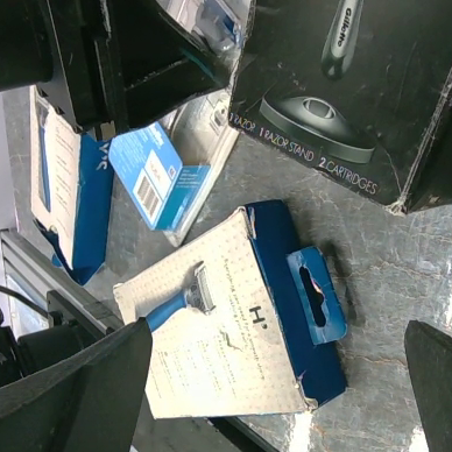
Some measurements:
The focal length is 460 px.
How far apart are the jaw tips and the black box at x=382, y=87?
Approx. 8.9 centimetres
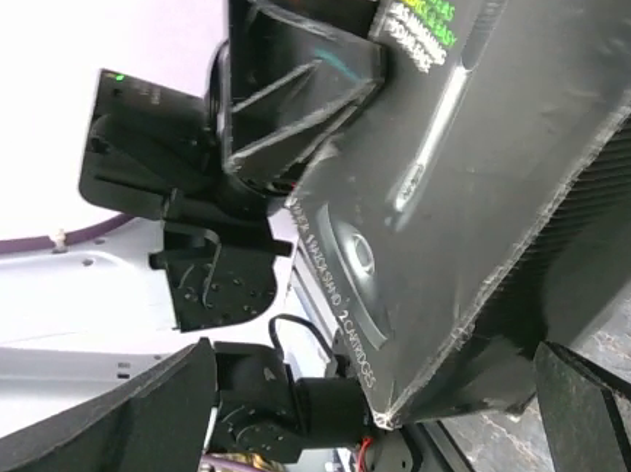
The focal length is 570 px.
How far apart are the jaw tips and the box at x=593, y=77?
Approx. 8.3 centimetres
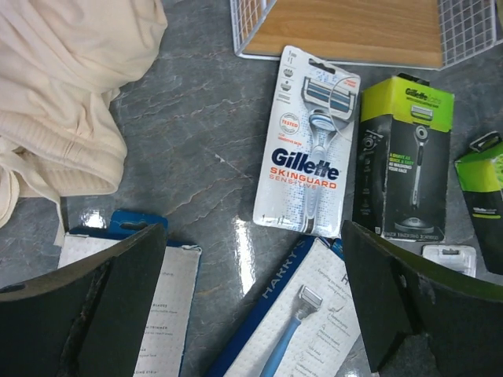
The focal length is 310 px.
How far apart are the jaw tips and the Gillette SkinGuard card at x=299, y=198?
Approx. 18.8 centimetres
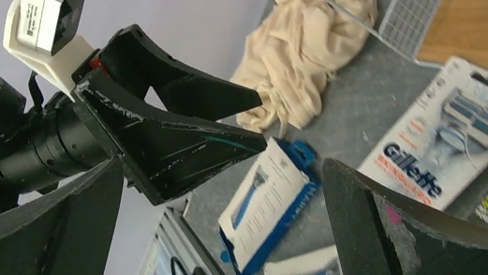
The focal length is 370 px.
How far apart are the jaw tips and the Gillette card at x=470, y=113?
Approx. 33.6 centimetres
